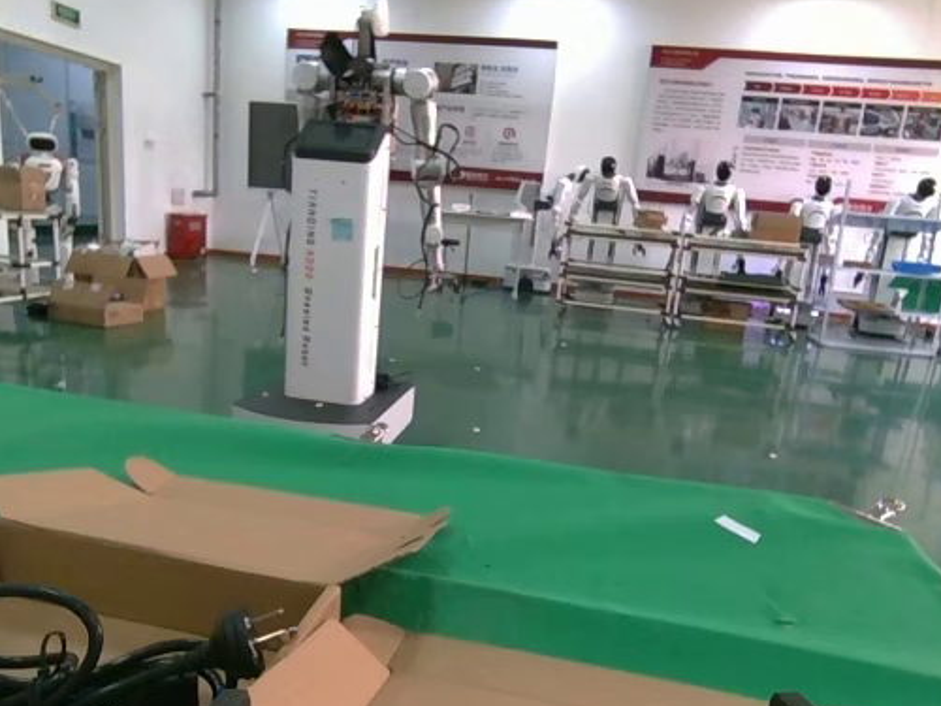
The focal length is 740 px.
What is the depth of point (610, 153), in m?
6.157
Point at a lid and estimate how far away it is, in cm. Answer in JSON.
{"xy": [281, 535], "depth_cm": 56.0}
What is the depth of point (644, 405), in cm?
384.5
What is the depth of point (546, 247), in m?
6.218
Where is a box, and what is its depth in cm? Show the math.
Position in the image: (774, 228)
Opposite edges: (754, 224), (800, 230)
Size in the image = √((800 − 754)² + (230 − 224)²) = 46 px
Physical size ≈ 34.1 cm
Distance from the camera = focal length × physical size ÷ size in the image = 740 × 34.1 ÷ 46 = 548.6 cm
